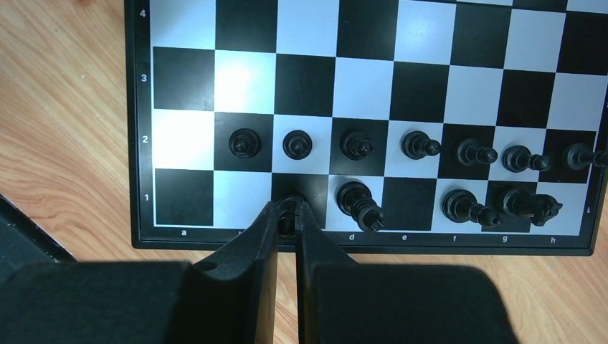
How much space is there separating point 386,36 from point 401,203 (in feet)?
0.301

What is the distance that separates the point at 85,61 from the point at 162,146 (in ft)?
0.217

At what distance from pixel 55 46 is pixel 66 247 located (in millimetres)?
116

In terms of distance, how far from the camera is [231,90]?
0.161m

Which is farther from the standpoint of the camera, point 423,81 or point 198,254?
point 198,254

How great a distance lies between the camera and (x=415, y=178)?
0.175 meters

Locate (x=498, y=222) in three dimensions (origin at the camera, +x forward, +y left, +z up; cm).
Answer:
(14.4, -9.3, -2.5)

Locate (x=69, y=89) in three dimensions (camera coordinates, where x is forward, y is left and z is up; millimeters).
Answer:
(171, 130, 45)

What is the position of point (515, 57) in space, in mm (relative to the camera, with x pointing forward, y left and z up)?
(169, -118, 62)

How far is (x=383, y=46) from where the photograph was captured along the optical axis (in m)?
0.163

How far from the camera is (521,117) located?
17.4 cm

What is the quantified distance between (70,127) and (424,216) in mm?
209

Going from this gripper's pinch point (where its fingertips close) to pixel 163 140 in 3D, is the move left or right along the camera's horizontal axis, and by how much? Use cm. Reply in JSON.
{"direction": "left", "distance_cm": 6.7}

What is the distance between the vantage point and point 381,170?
0.173 metres

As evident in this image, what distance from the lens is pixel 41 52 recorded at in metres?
0.167

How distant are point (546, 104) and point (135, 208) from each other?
0.781 ft

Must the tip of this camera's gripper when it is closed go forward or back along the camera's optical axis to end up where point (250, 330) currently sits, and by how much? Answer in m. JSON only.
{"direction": "back", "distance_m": 0.089}

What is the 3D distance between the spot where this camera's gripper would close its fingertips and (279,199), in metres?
0.023

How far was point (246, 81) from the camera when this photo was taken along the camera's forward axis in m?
0.161

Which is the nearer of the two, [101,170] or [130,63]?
[130,63]

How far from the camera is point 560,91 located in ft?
0.569

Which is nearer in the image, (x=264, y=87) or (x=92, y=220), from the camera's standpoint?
(x=264, y=87)

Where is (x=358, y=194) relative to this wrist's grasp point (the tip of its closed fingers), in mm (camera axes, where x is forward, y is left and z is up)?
(12, -36, 7)

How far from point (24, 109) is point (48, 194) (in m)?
0.049

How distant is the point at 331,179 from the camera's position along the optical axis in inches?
6.75
